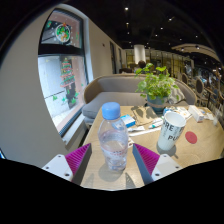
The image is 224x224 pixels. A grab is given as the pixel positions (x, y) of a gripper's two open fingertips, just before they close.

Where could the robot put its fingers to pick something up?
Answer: [[98, 127], [124, 115]]

